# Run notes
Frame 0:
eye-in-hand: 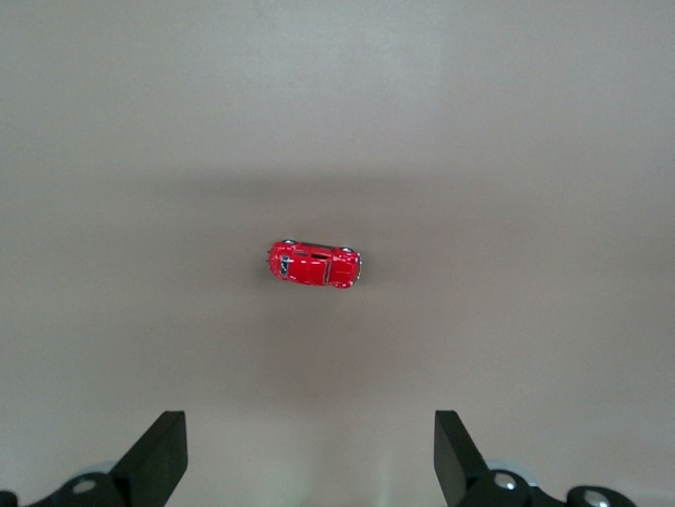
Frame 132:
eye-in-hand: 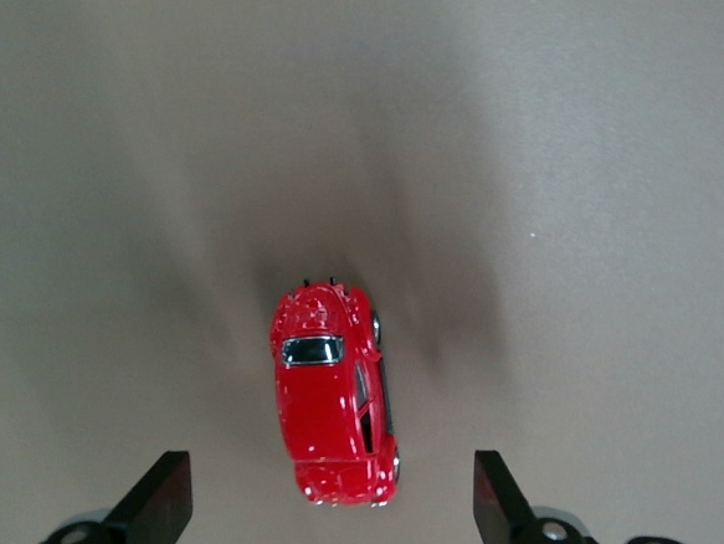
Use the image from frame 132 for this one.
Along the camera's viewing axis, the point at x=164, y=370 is 221 millimetres out.
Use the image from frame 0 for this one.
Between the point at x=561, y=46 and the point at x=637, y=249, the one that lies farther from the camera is the point at x=637, y=249.
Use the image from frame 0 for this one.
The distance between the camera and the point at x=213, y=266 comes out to 464 millimetres.
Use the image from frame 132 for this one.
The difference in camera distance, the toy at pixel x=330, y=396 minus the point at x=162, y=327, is -45 millimetres.
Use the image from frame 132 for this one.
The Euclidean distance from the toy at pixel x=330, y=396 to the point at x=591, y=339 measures 102 millimetres.
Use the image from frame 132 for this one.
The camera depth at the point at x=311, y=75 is 175 millimetres.
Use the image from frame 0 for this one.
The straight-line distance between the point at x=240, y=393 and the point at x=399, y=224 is 281 millimetres.
